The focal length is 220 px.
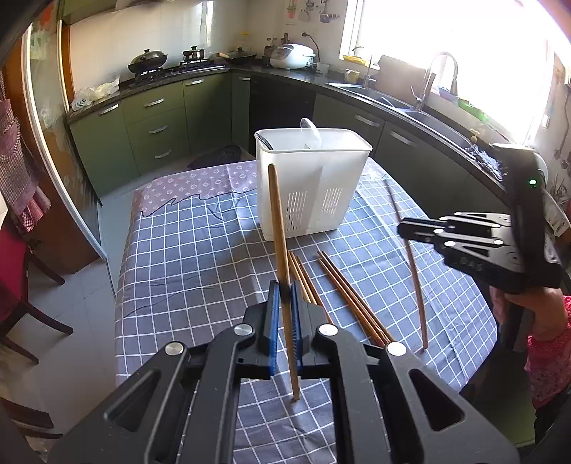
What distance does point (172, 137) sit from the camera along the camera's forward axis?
4.712 feet

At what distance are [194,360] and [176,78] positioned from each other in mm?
1705

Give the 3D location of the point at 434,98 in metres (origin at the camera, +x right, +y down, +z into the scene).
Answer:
(0.900, -0.810, 0.889)

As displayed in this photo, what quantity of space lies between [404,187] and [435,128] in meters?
0.468

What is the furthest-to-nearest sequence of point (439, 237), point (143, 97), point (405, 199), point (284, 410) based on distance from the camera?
1. point (143, 97)
2. point (405, 199)
3. point (284, 410)
4. point (439, 237)

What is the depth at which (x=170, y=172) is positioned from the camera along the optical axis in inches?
64.00

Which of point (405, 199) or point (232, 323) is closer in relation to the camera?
point (232, 323)

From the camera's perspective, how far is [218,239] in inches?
13.30

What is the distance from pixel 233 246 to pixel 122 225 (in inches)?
54.22

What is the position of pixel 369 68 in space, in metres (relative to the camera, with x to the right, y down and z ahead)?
(0.544, -1.045, 1.015)

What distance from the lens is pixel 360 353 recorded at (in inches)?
2.60

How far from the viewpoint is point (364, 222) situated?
1.285 feet

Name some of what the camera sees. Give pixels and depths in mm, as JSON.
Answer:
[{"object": "white utensil caddy", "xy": [311, 185], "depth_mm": 272}, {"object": "table", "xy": [186, 250], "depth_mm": 318}]

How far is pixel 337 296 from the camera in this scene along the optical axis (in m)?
0.290

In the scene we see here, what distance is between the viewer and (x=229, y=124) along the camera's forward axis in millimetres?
1711

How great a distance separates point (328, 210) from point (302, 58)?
5.012 ft

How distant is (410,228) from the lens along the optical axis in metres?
0.197

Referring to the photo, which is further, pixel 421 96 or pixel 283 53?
pixel 283 53
